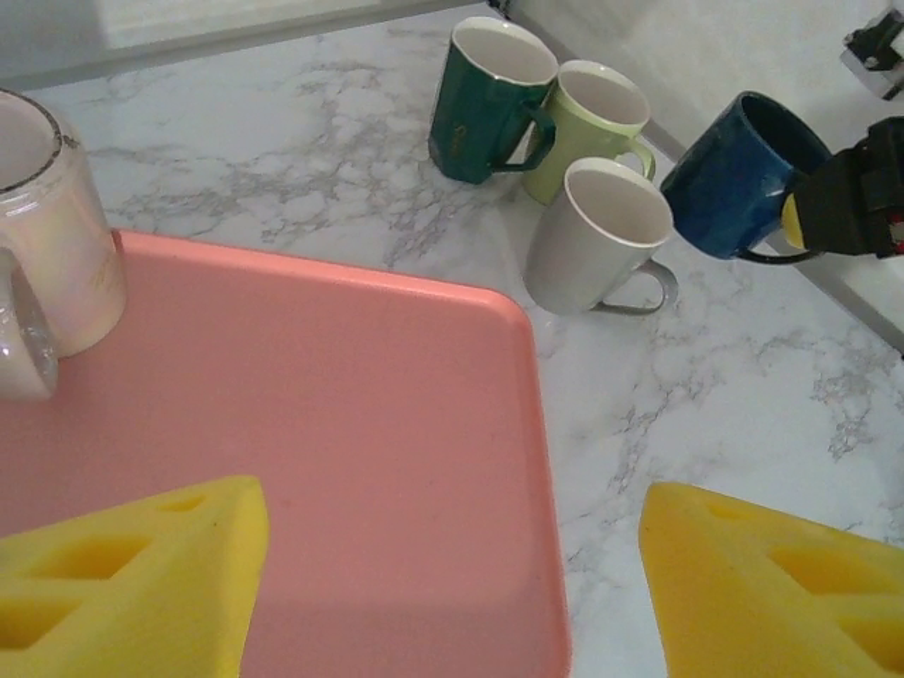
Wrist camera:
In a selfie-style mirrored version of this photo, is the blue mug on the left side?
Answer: yes
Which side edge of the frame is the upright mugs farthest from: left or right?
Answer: left
